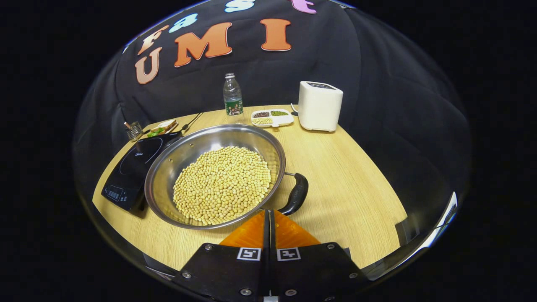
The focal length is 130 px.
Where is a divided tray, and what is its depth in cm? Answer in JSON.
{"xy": [272, 118], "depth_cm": 45.7}
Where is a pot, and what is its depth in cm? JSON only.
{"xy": [168, 167], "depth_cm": 23.2}
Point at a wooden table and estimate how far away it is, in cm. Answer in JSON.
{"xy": [348, 188], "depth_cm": 22.5}
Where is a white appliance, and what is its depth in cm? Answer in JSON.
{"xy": [319, 105], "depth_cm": 34.0}
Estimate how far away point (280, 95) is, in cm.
65.4
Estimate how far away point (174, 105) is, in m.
0.601
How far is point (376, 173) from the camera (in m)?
0.250
